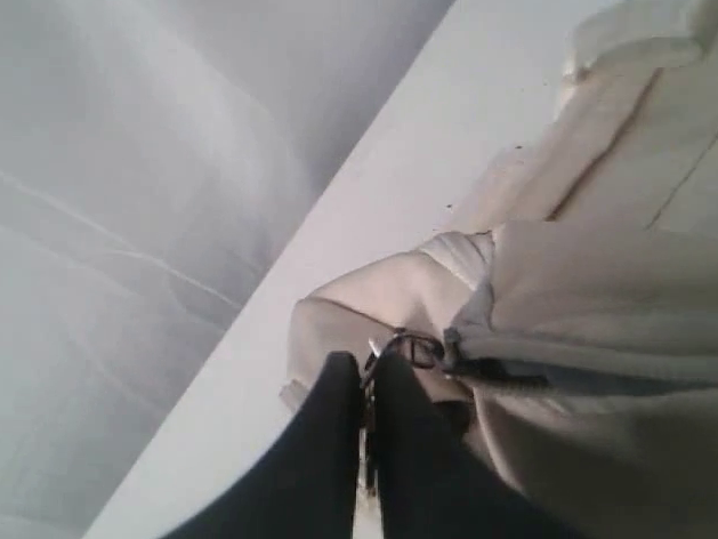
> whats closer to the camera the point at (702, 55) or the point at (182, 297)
point at (702, 55)
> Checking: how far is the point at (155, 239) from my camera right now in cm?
63.0
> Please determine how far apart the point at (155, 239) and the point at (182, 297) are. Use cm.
8.4
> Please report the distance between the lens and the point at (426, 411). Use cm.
9.2
